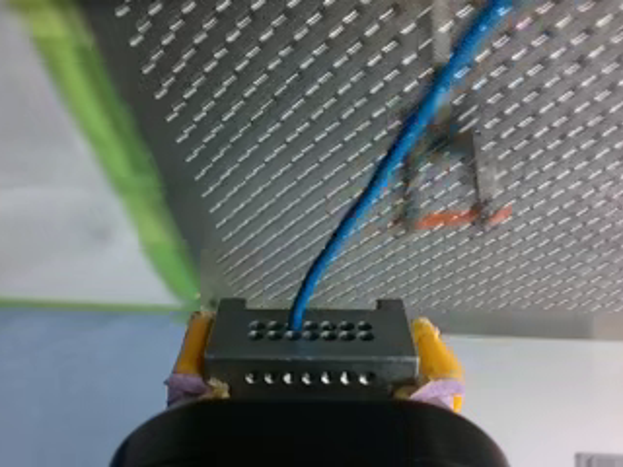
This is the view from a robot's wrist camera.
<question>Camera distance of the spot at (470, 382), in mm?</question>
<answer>1018 mm</answer>
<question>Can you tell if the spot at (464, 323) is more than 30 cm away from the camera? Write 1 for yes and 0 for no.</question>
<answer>1</answer>
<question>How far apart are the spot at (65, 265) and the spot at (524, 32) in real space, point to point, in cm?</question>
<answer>47.6 cm</answer>
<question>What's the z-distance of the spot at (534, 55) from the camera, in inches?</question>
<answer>13.0 in</answer>
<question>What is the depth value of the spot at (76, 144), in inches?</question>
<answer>17.3 in</answer>
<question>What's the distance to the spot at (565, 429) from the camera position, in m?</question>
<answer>0.957 m</answer>
